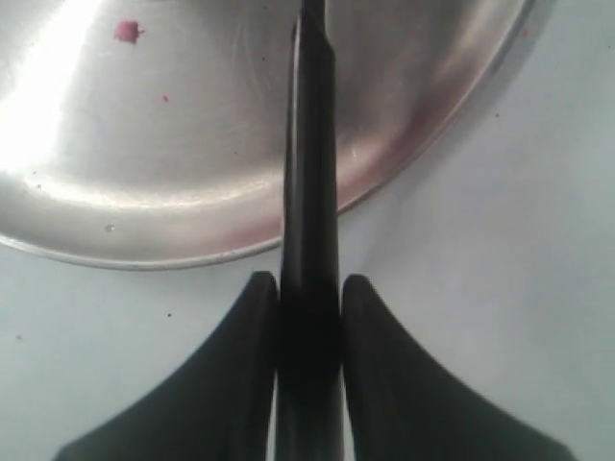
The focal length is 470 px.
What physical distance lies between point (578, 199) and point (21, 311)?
8.35 inches

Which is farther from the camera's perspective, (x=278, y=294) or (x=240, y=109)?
(x=240, y=109)

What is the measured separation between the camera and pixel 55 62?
0.170 meters

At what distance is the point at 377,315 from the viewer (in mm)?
96

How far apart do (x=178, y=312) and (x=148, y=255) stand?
2.9cm

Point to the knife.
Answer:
(309, 172)

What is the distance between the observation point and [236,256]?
167 millimetres

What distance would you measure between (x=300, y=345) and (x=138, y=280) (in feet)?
0.322

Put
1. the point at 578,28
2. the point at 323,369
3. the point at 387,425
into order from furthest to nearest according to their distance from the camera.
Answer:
the point at 578,28 → the point at 323,369 → the point at 387,425

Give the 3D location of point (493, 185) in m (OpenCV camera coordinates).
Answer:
(0.068, -0.008, 0.172)

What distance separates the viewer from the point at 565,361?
0.178 meters

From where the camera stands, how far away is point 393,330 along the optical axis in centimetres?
9.1

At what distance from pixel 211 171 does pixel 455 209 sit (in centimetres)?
9.0

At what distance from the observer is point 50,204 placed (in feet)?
0.566

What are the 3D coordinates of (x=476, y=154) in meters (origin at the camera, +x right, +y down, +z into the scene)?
(0.061, -0.019, 0.171)

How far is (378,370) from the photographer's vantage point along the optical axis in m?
0.078

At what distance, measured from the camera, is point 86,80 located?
171 mm

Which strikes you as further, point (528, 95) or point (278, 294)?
point (528, 95)
